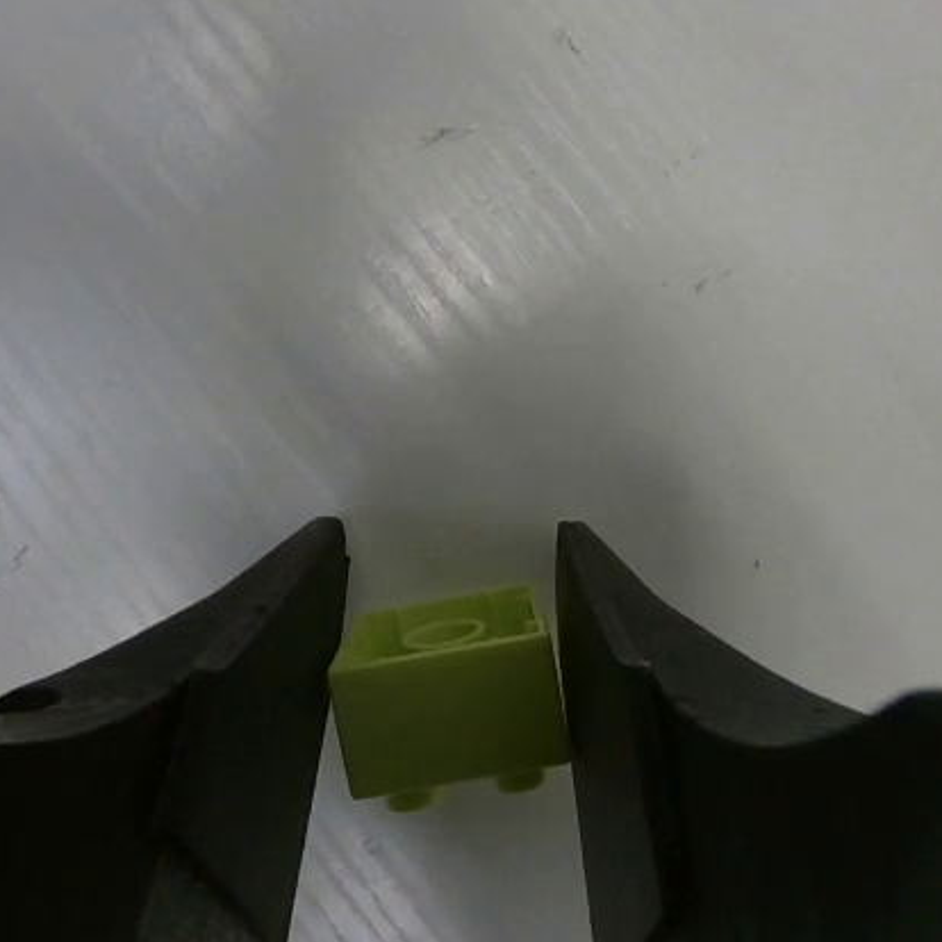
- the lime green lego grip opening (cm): 2.9
